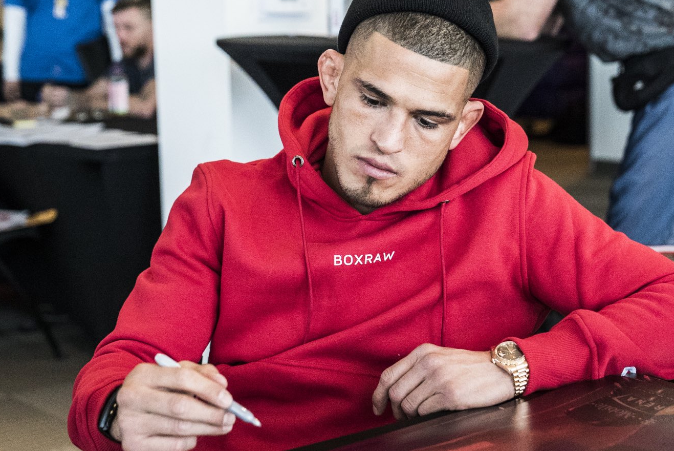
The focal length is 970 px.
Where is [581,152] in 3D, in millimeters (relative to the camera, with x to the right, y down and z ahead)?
(2013, -597, 7961)

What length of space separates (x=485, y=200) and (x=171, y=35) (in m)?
1.56

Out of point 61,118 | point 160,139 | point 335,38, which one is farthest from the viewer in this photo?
point 61,118

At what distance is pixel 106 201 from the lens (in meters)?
3.05

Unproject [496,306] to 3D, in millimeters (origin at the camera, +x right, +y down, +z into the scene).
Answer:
(215, 108, 1297)

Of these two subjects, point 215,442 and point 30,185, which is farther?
point 30,185

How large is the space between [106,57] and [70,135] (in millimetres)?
1363

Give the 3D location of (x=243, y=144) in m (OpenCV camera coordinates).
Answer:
(-0.25, -0.22, 2.59)

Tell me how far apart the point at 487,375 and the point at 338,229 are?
0.34 meters

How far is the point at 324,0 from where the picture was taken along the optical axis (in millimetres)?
2609

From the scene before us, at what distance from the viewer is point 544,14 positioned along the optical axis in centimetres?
221

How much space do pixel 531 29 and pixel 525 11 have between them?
0.05 metres

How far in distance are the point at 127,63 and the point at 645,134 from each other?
2.72m

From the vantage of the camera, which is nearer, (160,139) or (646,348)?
(646,348)

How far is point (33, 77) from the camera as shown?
16.6 ft

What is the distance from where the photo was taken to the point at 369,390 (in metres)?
1.25

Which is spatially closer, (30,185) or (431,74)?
(431,74)

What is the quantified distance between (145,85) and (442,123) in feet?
10.6

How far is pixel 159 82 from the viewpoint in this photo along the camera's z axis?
2709 millimetres

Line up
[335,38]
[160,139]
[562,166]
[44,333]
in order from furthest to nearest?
[562,166] > [44,333] > [160,139] > [335,38]

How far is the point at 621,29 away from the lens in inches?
89.3

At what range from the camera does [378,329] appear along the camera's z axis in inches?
49.5

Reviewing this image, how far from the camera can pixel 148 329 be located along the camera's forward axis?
116 centimetres
